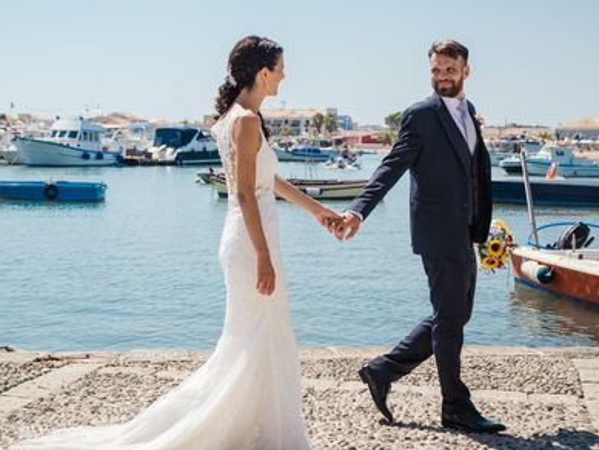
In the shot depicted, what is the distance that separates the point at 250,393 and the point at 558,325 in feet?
41.1

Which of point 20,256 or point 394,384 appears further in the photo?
point 20,256

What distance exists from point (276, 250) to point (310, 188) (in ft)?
120

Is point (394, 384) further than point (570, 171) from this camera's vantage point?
No

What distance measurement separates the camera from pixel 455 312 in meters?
5.35

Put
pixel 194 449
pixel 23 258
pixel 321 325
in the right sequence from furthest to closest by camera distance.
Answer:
pixel 23 258, pixel 321 325, pixel 194 449

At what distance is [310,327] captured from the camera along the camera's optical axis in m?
16.2

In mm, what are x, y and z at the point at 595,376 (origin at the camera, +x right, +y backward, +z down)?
(2272, -6880, 1166)

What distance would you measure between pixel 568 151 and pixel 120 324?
54561 mm

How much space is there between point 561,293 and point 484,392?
11.1 meters

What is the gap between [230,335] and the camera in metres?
4.75

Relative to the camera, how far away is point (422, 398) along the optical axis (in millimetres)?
6197

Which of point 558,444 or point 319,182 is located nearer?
point 558,444

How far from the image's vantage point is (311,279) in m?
22.3

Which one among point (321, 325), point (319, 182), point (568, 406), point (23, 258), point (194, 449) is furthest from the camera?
point (319, 182)

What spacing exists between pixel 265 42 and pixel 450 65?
1.36 m

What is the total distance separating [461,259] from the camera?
5.30 metres

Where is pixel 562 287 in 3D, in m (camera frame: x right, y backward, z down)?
(4.93, -16.69, 1.17)

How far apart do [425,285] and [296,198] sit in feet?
55.0

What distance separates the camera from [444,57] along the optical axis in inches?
216

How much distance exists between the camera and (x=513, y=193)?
46.1 m

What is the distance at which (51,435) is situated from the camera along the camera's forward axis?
4978mm

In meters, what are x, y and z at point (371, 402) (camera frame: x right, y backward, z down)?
(0.49, -6.04, 1.22)
